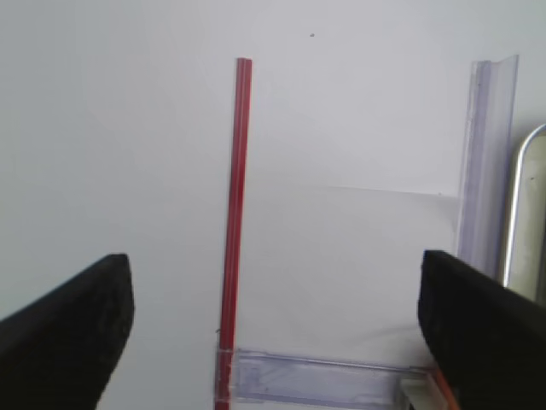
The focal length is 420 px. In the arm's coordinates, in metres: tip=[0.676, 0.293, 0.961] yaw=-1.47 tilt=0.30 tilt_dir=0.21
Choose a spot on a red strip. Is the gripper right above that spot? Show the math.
Red strip: pixel (238, 213)
Going straight down, the gripper lands at: (281, 204)
Gap right in the picture ≈ -0.032 m
Gap up in the picture ≈ -0.006 m
Picture right, in the arm's axes = (cos(yaw), sin(yaw)) = (cos(-1.47), sin(-1.47)) = (0.101, -0.995)
Picture up, in the arm's axes = (-sin(yaw), cos(yaw)) = (0.995, 0.101)
Move = gap right × picture right + gap up × picture up = -0.032 × (0.101, -0.995) + (-0.006) × (0.995, 0.101) = (-0.009, 0.031) m
Target = tip + move = (0.676, 0.293) + (-0.009, 0.031) = (0.667, 0.324) m
Length of the move = √((-0.009)² + 0.031²) = 0.032 m
Lined up (within 0.02 m)? 0.032 ≥ 0.02, so no
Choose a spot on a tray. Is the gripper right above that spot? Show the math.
Tray: pixel (523, 213)
Going straight down, the gripper lands at: (281, 204)
Gap right in the picture ≈ 0.167 m
Gap up in the picture ≈ -0.005 m
Picture right, in the arm's axes = (cos(yaw), sin(yaw)) = (cos(-1.47), sin(-1.47)) = (0.101, -0.995)
Picture up, in the arm's axes = (-sin(yaw), cos(yaw)) = (0.995, 0.101)
Move = gap right × picture right + gap up × picture up = 0.167 × (0.101, -0.995) + (-0.005) × (0.995, 0.101) = (0.012, -0.167) m
Target = tip + move = (0.676, 0.293) + (0.012, -0.167) = (0.688, 0.126) m
Length of the move = √(0.012² + (-0.167)²) = 0.167 m
Lined up (within 0.02 m)? 0.167 ≥ 0.02, so no
